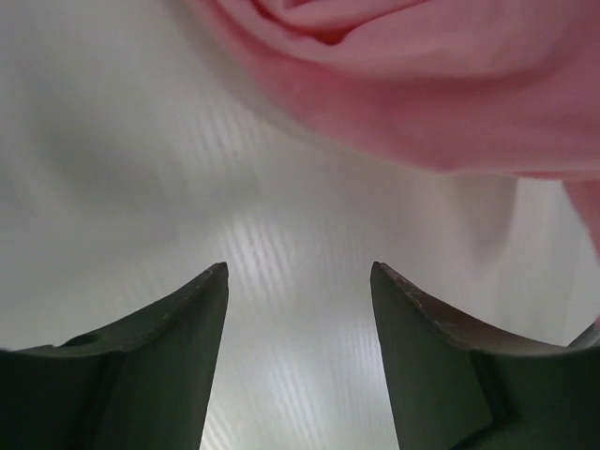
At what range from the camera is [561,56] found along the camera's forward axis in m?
0.159

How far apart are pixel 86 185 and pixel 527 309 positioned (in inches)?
15.28

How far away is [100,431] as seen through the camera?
0.198 ft

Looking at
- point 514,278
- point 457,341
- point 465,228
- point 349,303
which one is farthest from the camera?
point 514,278

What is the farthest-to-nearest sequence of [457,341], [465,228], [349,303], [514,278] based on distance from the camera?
1. [514,278]
2. [465,228]
3. [349,303]
4. [457,341]

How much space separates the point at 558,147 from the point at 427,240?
0.093 m

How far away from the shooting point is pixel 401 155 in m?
0.173

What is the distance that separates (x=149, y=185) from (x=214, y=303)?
0.055m

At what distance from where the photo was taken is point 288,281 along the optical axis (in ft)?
0.616

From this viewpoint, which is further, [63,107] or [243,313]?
[243,313]

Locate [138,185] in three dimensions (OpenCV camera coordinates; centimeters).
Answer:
(-6.3, -1.5, 13.9)

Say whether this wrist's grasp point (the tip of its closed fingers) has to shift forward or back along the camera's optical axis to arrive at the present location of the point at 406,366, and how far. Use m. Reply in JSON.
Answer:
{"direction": "back", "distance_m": 0.050}

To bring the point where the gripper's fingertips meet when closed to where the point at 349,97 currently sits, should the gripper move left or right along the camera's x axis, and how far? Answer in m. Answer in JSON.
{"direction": "right", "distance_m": 0.023}

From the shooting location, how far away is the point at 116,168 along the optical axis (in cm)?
13.4

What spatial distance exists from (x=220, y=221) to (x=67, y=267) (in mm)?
61

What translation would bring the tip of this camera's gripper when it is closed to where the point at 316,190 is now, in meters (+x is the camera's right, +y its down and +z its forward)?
(0.009, -0.035, 0.032)

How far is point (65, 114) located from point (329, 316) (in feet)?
0.523

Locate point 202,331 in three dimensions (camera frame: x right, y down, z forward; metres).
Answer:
(-0.030, 0.033, 0.111)

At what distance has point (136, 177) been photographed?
0.138 meters

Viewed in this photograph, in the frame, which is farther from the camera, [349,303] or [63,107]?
[349,303]

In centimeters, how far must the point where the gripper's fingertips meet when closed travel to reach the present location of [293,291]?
4.5

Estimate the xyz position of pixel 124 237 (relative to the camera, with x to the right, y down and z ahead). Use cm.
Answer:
(-7.0, 0.5, 14.1)

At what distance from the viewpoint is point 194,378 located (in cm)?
10.2

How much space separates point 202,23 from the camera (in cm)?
13.5

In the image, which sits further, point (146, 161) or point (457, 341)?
point (146, 161)

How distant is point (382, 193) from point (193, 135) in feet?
0.361

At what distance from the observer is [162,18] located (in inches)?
5.03
